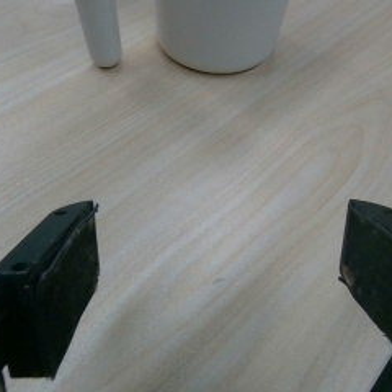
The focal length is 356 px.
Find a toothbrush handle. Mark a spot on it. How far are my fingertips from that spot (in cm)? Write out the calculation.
Where the fingertips would meet: at (223, 219), depth ~ 11.4 cm
Toothbrush handle: at (100, 33), depth ~ 17.5 cm
Forward = object depth - fingertip depth = 17.5 - 11.4 = 6.1 cm
Right of the fingertips ~ -5.5 cm
Down from the fingertips ~ -8.8 cm
Straight-line distance = sqrt(forward**2 + right**2 + down**2) = sqrt(6.1**2 + (-5.5)**2 + (-8.8)**2) = 12.0 cm
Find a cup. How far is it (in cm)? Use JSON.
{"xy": [219, 33], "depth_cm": 17.4}
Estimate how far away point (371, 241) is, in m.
0.083
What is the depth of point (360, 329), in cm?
12.2
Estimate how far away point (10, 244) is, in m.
0.134
